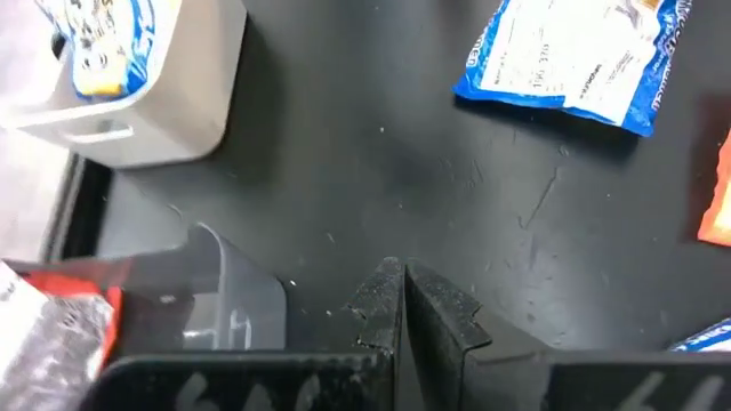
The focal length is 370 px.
- Is the blue-and-yellow packet @ (103, 40) more in the foreground than the spot at (653, 297)? Answer in JSON.
- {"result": false}
- Determine the distance from the spot at (583, 355) to the blue-and-yellow packet @ (103, 40). (in centimeters) Roughly is fine. Answer in JSON.
- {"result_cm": 38}
- Work out which of the spot at (583, 355) and the spot at (295, 198) is closer to the camera. Answer in JSON.
- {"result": "spot at (583, 355)"}
- Depth of the spot at (128, 234) from the viewer? (in centimeters) Roughly is fine. Answer in JSON.
- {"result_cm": 30}
- I'm checking: the spot at (90, 217) further than 20 cm from the camera? Answer in JSON.
- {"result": true}
- i need the depth for the spot at (528, 257)
(in centimeters) Roughly is fine. Answer in JSON.
- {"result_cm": 22}
- The spot at (123, 327) — depth? (in centimeters) Roughly is fine. Answer in JSON.
- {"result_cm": 26}
- Give the 3D distance separating the spot at (123, 327) and the spot at (653, 297). (in centimeters) Roughly is fine. Answer in JSON.
- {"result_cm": 33}
